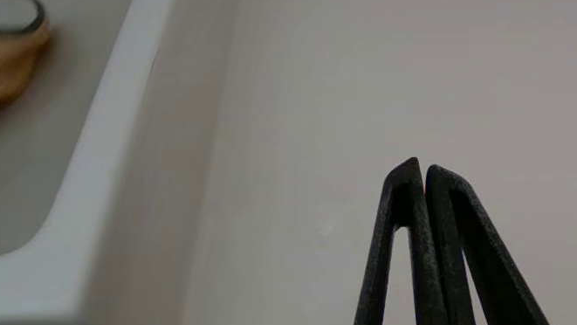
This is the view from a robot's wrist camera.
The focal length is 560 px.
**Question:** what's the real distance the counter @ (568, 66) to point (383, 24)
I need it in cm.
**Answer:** My estimate is 10.4cm.

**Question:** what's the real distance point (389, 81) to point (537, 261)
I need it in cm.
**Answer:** My estimate is 12.3cm.

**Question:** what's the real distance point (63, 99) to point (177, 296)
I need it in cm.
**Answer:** My estimate is 15.9cm.

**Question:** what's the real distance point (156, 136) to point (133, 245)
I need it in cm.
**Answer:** My estimate is 4.2cm.

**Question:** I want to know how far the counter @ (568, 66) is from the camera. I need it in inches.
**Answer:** That's 10.8in.

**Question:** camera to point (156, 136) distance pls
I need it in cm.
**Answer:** That's 20.6cm.

